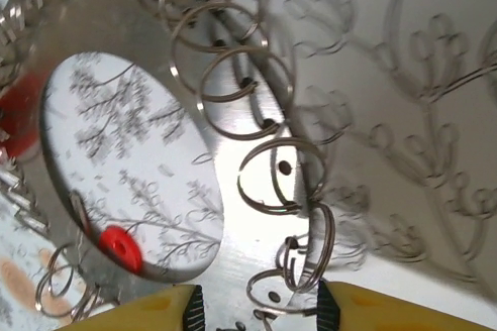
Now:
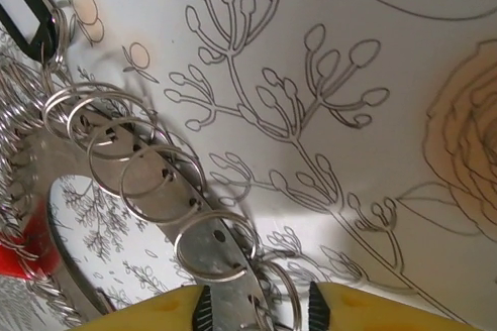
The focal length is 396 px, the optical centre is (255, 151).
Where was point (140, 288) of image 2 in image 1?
[130, 202]
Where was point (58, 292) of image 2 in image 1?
[16, 181]
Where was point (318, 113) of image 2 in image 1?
[474, 83]
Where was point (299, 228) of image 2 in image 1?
[377, 191]
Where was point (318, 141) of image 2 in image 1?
[456, 112]
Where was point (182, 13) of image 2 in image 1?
out of view
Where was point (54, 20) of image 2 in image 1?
out of view
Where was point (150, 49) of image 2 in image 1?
out of view
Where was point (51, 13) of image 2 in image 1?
out of view
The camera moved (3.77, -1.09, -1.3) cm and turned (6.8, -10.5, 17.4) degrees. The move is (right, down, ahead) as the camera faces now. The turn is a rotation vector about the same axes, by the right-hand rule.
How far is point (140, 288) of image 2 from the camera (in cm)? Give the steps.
Match in image 1: (130, 202)
Lens distortion: small
Without the rotation = (130, 202) rotated by (-6.8, 10.5, -17.4) degrees = (231, 272)
Parallax in x = 231 − 140 = 91 px
Pixels from centre = 231 − 255 = -24 px
Depth = (focal length × move right − pixels from centre × move ahead) / parallax = (396 × 3.77 − (-24) × (-1.3)) / 91 = (1492.92 − 31.2) / 91 = 1461.72 / 91 = 16.1 cm
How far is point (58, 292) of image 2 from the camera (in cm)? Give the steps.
Match in image 1: (16, 181)
Lens distortion: small
Without the rotation = (16, 181) rotated by (-6.8, 10.5, -17.4) degrees = (126, 280)
Parallax in x = 126 − 58 = 68 px
Pixels from centre = 126 − 255 = -129 px
Depth = (focal length × move right − pixels from centre × move ahead) / parallax = (396 × 3.77 − (-129) × (-1.3)) / 68 = (1492.92 − 167.7) / 68 = 1325.22 / 68 = 19.5 cm
